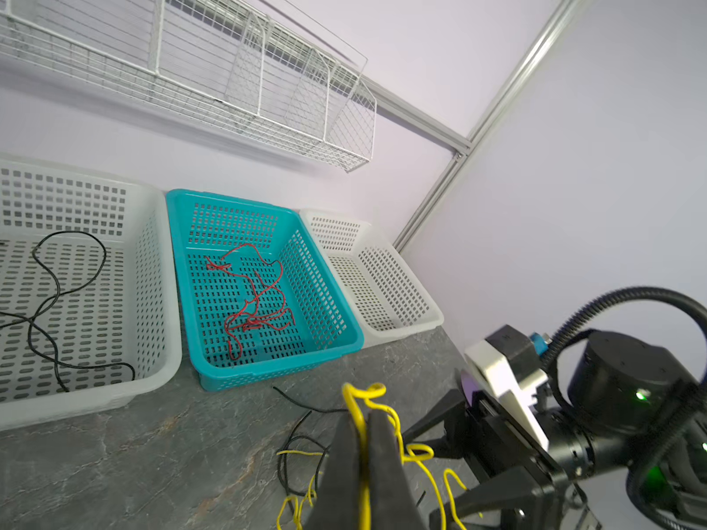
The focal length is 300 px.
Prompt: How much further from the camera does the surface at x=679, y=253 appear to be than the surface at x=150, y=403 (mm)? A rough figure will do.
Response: 178 millimeters

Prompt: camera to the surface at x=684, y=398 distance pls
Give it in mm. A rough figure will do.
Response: 219 millimeters

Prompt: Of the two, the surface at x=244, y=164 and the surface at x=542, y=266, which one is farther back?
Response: the surface at x=542, y=266

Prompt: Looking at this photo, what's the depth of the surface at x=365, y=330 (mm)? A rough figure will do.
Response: 520 millimeters

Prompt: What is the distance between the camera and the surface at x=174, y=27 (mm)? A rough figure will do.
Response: 428 millimeters

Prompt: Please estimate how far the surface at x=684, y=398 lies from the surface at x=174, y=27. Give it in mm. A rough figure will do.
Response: 684 millimeters

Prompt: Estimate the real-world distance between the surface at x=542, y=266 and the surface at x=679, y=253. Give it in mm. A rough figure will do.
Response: 231 millimeters

